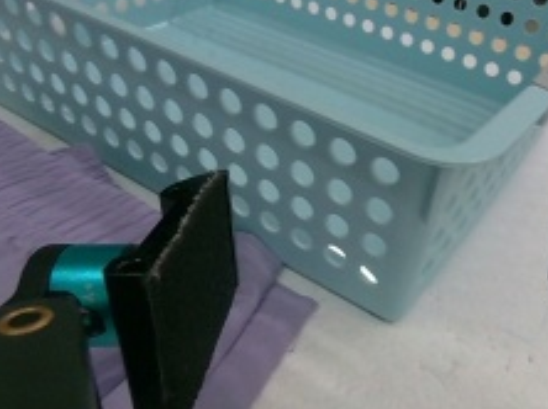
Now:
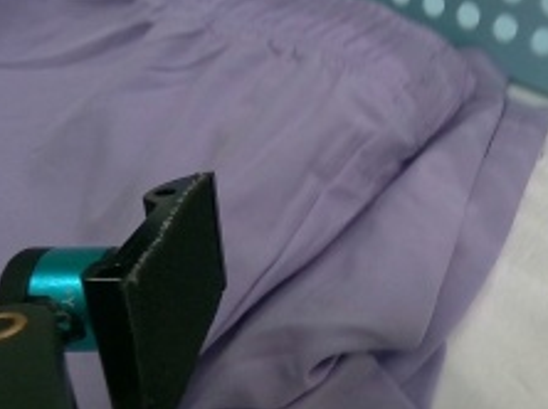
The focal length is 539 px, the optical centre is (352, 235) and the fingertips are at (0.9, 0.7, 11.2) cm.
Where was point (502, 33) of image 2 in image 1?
[268, 225]
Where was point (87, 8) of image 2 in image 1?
out of view
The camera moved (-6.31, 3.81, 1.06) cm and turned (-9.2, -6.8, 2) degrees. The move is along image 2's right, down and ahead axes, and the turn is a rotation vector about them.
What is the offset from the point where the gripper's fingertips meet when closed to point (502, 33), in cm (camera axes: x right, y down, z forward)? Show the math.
Same point in image 1: (268, 225)
Lens distortion: small
Corrected for the turn = (268, 225) rotated by (9.2, 6.8, -2) degrees = (330, 140)
Disparity in x = 330 - 502 = -172 px
Pixels from centre = 330 - 352 = -22 px
Depth = (focal length * move right - pixels from centre * move ahead) / disparity = (539 * (-6.31) - (-22) * 1.06) / (-172) = (-3401.09 - (-23.32)) / (-172) = -3377.77 / (-172) = 19.6 cm
Right of the camera = (x - centre x) * depth / focal length = (502 - 352) * 19.6 / 539 = 5.5 cm
Down from the camera = (y - centre y) * depth / focal length = (33 - 235) * 19.6 / 539 = -7.3 cm
From the fingertips = (right, down, depth) - fingertips = (5.5, -7.3, 19.6) - (0.9, 0.7, 11.2) = (4.6, -8.0, 8.4) cm
Is that point where the fingertips would close? no
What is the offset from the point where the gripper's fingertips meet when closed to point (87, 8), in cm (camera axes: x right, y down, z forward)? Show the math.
Same point in image 1: out of view, so can't triangulate
Estimated depth ≈ 19.8 cm
Right of the camera ≈ -9.8 cm
Down from the camera ≈ -8.5 cm
From the fingertips = (right, down, depth) - fingertips = (-9.8, -8.5, 19.8) - (0.9, 0.7, 11.2) = (-10.7, -9.2, 8.6) cm
Is that point where the fingertips would close? no
